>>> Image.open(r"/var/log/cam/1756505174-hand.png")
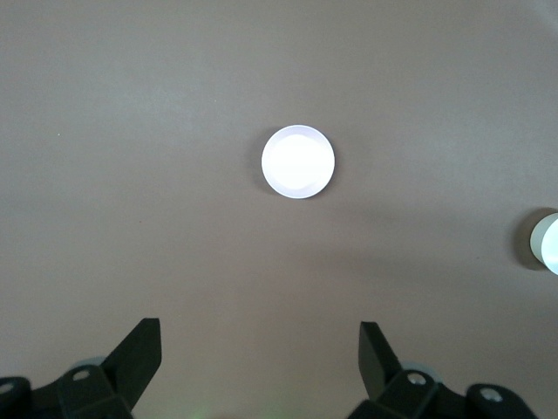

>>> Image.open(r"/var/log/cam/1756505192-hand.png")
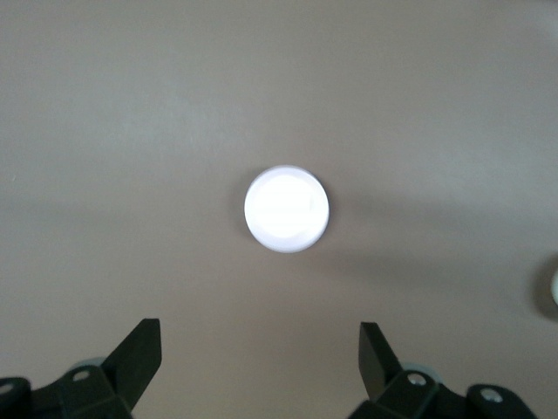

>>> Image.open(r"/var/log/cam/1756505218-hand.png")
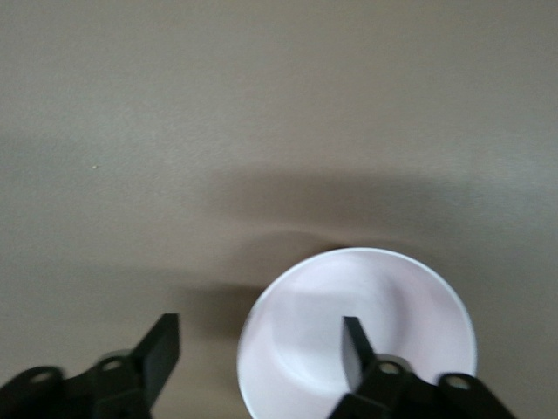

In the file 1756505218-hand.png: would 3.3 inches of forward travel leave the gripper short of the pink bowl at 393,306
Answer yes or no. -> no
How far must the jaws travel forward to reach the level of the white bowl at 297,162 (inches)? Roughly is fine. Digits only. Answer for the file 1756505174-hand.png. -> 17
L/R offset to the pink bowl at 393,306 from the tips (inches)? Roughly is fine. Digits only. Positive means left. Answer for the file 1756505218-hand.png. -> -3
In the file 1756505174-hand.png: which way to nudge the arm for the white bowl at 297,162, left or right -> right
